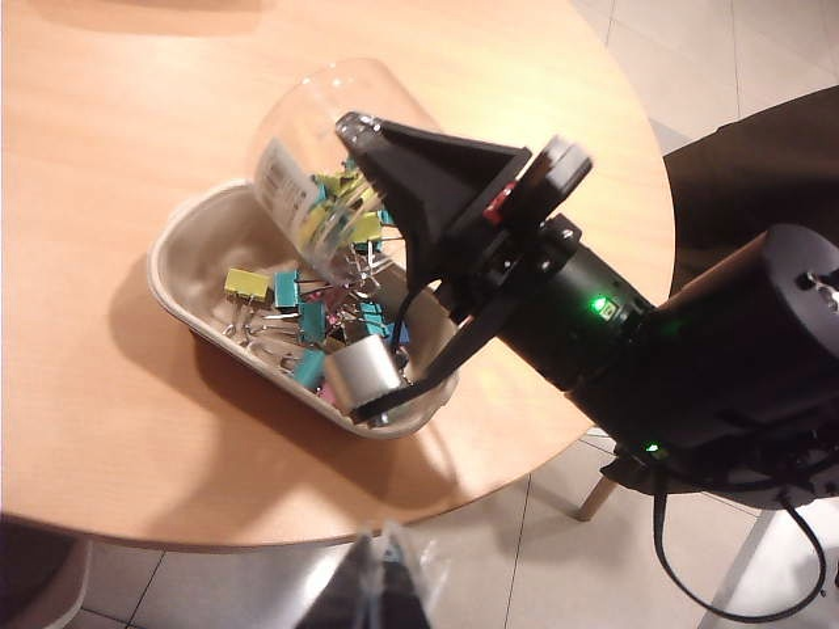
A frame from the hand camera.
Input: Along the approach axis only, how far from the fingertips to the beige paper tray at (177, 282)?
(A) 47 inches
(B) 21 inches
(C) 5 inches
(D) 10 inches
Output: D
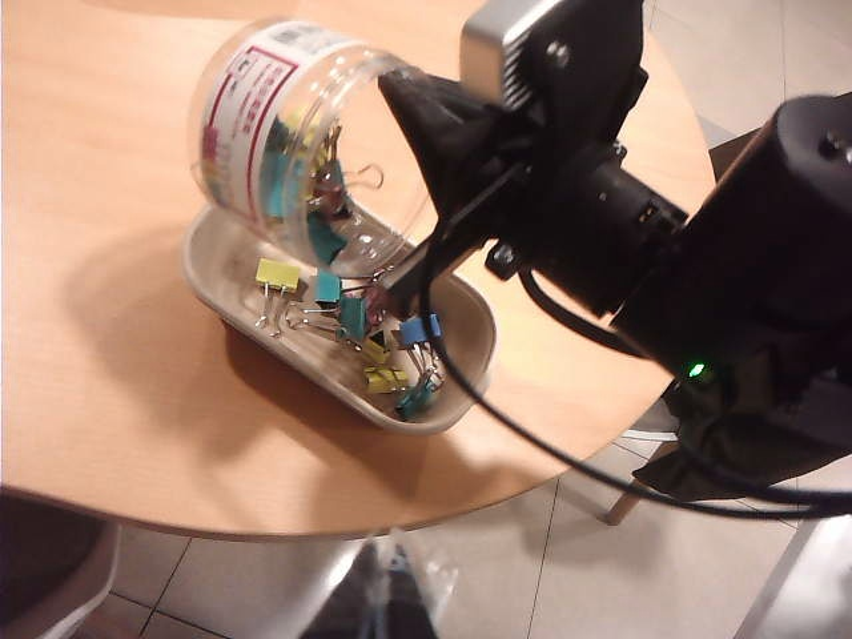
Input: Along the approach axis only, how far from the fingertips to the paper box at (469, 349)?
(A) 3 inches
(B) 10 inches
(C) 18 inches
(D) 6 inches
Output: B
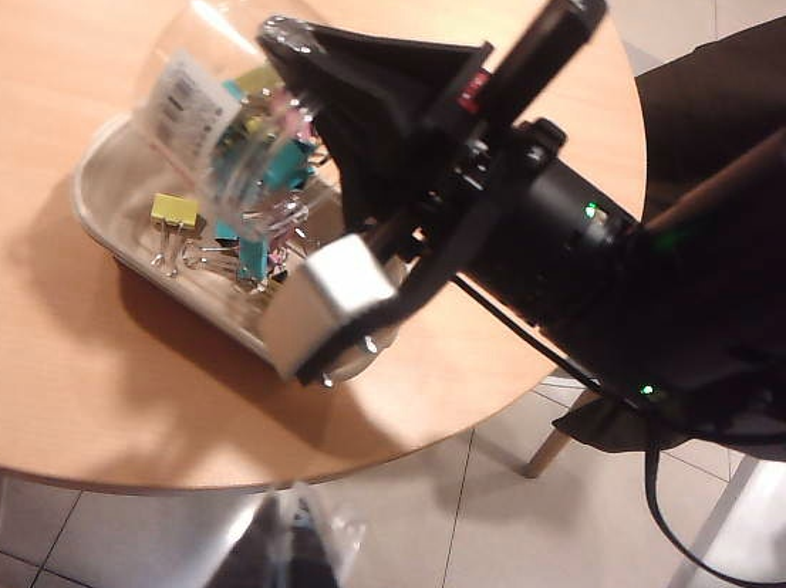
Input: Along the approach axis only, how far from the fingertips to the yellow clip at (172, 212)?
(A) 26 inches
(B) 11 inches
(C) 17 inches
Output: B
